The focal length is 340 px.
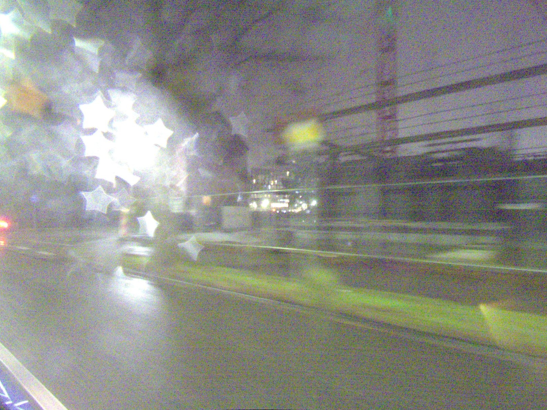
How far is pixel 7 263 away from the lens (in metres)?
10.0

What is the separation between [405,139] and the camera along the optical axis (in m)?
16.6

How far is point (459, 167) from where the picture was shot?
1630 cm

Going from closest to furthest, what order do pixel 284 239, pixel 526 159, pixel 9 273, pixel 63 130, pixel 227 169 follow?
pixel 9 273 < pixel 526 159 < pixel 284 239 < pixel 227 169 < pixel 63 130

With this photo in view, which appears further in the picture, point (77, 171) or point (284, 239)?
point (77, 171)

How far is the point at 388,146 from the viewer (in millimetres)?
17780

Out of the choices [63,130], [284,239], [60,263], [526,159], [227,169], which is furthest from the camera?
[63,130]

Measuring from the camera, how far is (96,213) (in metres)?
39.1

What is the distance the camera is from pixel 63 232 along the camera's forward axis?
2879 centimetres

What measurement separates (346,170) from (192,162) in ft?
68.6

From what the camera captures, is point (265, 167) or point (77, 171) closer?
point (265, 167)

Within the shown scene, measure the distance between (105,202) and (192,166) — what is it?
942 centimetres

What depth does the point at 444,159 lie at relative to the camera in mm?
17138

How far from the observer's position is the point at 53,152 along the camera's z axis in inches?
1690

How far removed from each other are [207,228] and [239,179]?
29.4 m

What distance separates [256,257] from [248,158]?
33211 mm

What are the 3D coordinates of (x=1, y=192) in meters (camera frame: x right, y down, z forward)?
(-44.46, -1.97, 54.42)

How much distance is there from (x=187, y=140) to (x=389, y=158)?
2357cm

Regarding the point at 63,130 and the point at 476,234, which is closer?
the point at 476,234

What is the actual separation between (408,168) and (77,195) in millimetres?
29222

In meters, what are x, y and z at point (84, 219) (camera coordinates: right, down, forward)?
(-18.08, 1.39, 32.23)

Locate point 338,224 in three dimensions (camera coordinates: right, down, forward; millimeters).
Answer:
(3585, 1036, 19029)

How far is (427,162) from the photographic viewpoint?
56.4 ft
